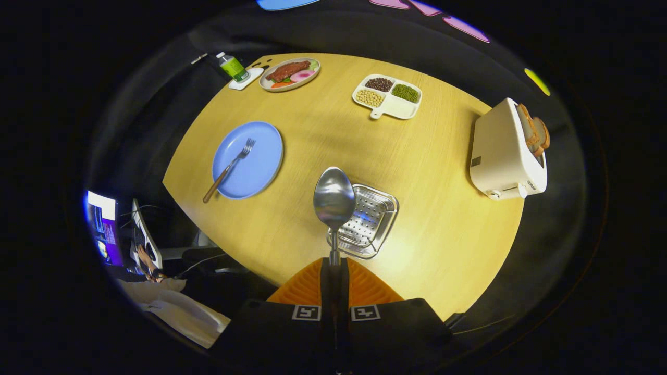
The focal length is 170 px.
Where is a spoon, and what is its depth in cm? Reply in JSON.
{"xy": [334, 201], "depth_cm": 14.3}
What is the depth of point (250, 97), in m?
0.408
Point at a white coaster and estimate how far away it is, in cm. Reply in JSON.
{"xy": [235, 86], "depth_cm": 42.7}
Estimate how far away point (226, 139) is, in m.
0.350
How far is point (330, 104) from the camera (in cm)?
36.6
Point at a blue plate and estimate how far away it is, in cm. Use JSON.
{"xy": [251, 175], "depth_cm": 34.5}
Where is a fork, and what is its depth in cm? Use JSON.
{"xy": [244, 152], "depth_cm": 35.7}
